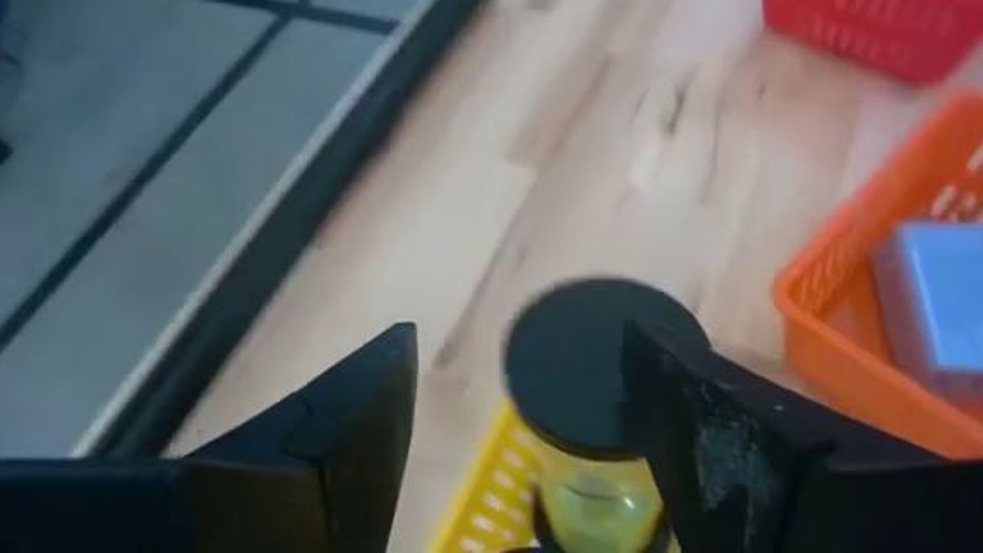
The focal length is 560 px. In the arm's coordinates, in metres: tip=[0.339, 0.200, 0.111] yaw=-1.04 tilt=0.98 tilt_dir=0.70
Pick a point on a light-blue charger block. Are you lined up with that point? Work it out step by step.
Light-blue charger block: pixel (946, 267)
Where the gripper would land if it went straight down: (539, 375)
Gap right in the image ~ 0.132 m
Gap up in the image ~ 0.056 m
Image right, in the arm's axes = (cos(yaw), sin(yaw)) = (cos(-1.04), sin(-1.04)) = (0.506, -0.862)
Image up, in the arm's axes = (-sin(yaw), cos(yaw)) = (0.862, 0.506)
Move = gap right * image right + gap up * image up = 0.132 * (0.506, -0.862) + 0.056 * (0.862, 0.506) = (0.115, -0.085) m
Goal = tip + move = (0.339, 0.200) + (0.115, -0.085) = (0.454, 0.115) m
Distance to move = sqrt(0.115**2 + (-0.085)**2) = 0.143 m
Lined up (within 0.02 m)? 0.143 >= 0.02, so no
